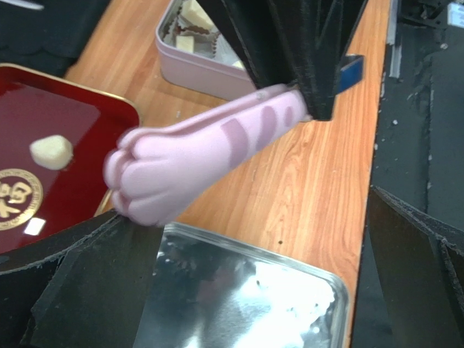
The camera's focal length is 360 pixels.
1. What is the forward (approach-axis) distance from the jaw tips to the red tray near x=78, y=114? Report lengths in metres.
0.172
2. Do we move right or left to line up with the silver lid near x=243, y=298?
left
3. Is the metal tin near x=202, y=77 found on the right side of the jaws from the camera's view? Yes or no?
no
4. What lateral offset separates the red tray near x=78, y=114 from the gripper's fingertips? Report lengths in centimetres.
left 18.9
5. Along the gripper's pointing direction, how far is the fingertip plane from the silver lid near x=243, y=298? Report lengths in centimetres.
1.7
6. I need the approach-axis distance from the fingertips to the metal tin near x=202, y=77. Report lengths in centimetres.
21.0
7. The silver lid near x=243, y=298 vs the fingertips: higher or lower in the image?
lower
